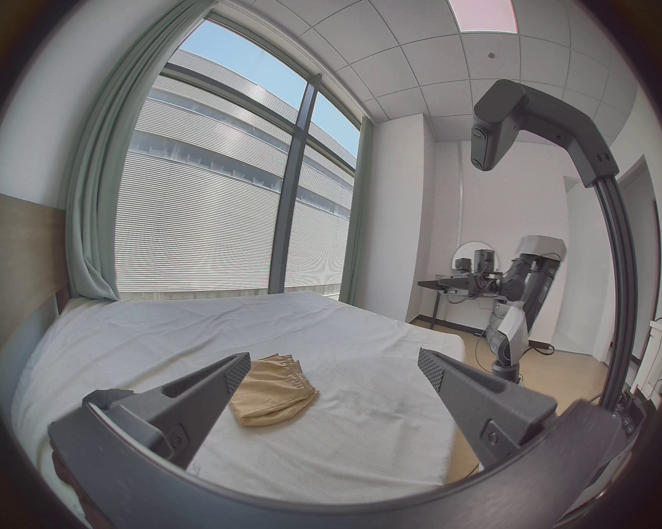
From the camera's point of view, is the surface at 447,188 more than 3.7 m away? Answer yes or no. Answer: no
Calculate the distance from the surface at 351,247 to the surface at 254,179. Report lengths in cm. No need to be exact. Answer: 137
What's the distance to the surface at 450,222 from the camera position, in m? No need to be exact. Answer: 2.34
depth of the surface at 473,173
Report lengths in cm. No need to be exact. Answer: 212
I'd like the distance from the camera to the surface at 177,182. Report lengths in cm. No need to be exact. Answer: 90
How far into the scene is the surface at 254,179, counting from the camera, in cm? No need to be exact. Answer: 138
